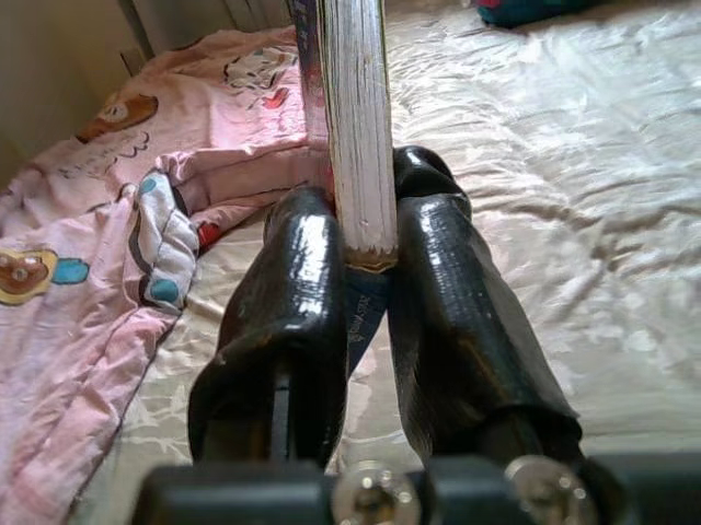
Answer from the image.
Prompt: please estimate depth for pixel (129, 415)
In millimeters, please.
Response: 361 mm or so.

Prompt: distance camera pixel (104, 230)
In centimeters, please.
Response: The depth is 49.8 cm.

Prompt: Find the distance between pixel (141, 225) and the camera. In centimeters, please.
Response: 47.7 cm, roughly.

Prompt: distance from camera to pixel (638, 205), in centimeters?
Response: Approximately 45.3 cm.

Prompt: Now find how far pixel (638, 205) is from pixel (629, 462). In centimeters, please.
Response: 49.1 cm or so.

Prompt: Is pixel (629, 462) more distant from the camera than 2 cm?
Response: yes

